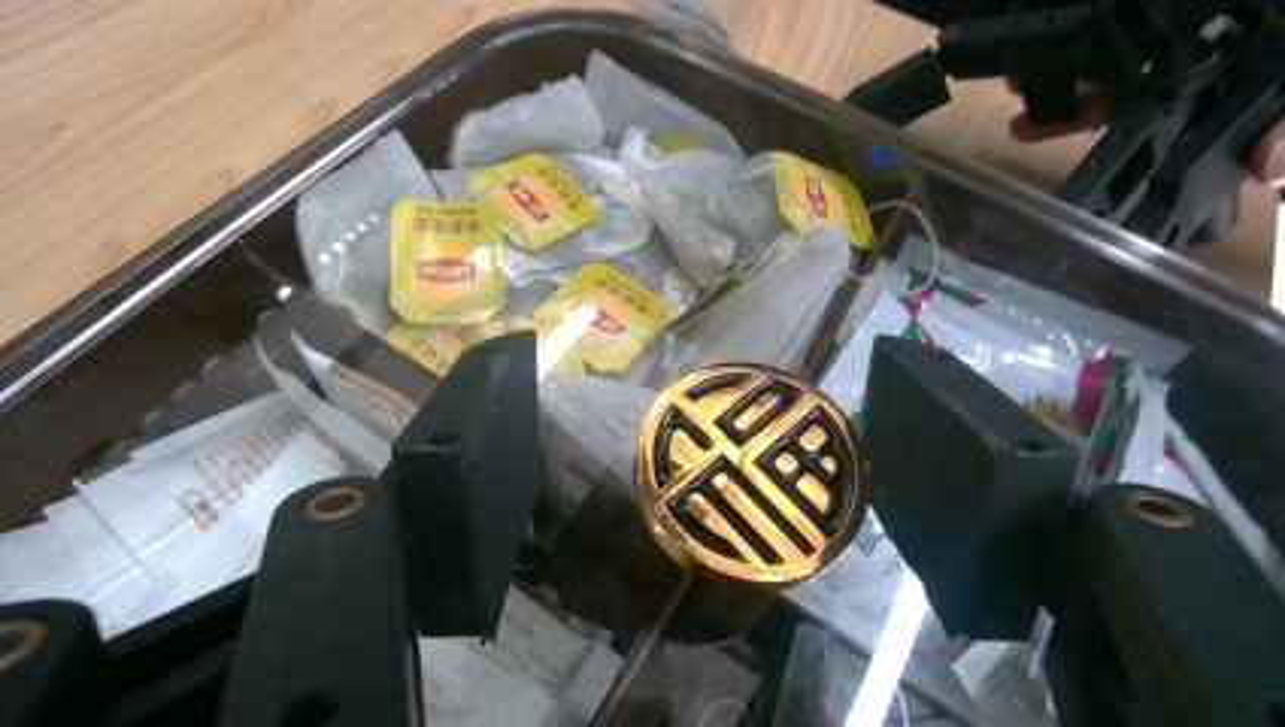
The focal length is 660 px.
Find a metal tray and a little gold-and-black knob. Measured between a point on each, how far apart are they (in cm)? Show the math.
Metal tray: at (186, 289), depth ≈ 14.1 cm
Little gold-and-black knob: at (750, 474), depth ≈ 9.1 cm
Difference in the image plane ≈ 11.7 cm
Depth difference = 14.1 - 9.1 = 5.0 cm
Total distance = √(difference in the image plane² + depth difference²) = √(11.7² + 5.0²) = 12.7 cm
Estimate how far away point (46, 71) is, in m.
0.250
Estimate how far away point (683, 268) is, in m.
0.186
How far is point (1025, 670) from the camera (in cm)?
11.6
